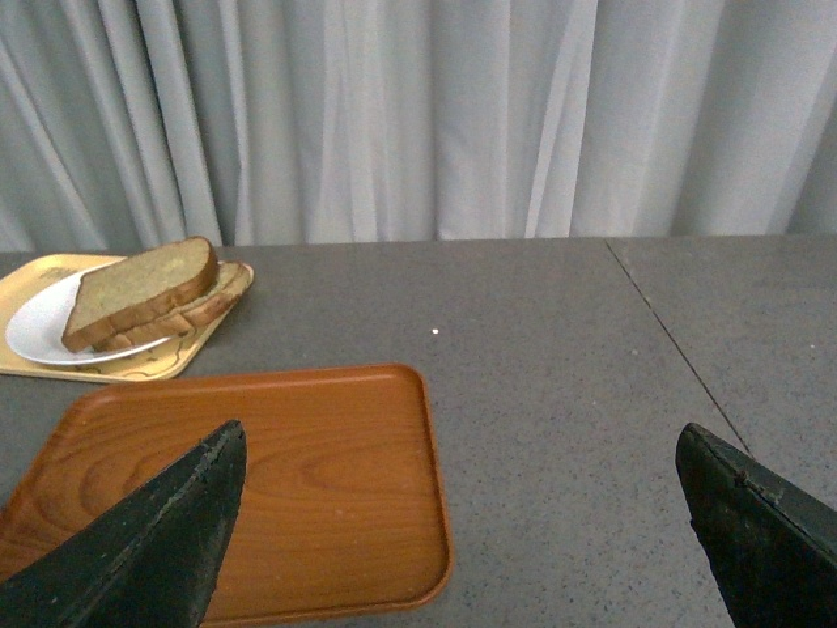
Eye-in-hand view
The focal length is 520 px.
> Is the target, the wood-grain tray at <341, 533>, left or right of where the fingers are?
For the wood-grain tray at <341, 533>, it's left.
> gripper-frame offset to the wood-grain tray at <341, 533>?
It's 2.3 in left, 8.9 in down and 6.0 in forward in the gripper's frame.
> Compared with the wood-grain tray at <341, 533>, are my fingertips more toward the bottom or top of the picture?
The fingertips are nearer the top of the picture than the wood-grain tray at <341, 533>.
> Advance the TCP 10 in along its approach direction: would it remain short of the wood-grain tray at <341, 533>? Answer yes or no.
no
